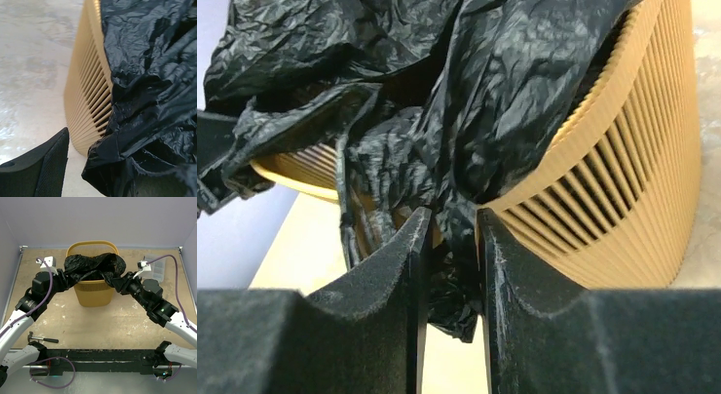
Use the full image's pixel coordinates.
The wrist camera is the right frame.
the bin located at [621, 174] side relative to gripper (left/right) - right
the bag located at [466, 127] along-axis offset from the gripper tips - 2.3 centimetres
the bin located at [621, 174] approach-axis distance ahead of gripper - 5.5 centimetres
